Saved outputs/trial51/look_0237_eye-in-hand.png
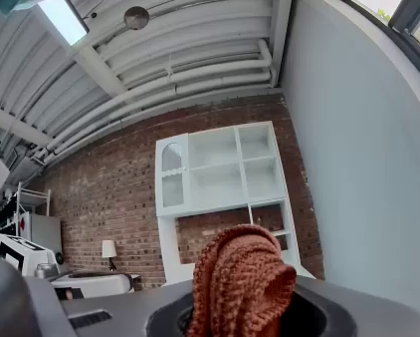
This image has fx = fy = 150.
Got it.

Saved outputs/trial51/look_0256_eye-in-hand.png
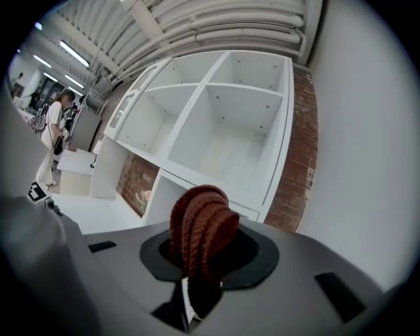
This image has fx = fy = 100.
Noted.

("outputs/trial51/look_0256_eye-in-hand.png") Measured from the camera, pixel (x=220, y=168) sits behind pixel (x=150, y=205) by twenty centimetres.
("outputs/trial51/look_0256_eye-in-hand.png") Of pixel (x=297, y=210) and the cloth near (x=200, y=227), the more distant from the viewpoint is pixel (x=297, y=210).
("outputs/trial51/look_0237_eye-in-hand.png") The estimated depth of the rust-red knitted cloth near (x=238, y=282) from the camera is five centimetres.
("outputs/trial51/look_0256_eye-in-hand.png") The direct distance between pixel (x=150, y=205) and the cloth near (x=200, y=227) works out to twenty-nine centimetres.
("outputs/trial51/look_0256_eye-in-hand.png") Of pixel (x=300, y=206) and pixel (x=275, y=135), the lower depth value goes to pixel (x=275, y=135).
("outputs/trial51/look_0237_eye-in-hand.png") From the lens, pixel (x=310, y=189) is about one hundred eighteen centimetres away.
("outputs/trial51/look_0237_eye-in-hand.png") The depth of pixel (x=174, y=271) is one hundred ten centimetres.
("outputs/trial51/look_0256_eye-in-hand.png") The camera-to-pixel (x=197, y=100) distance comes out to thirty centimetres.
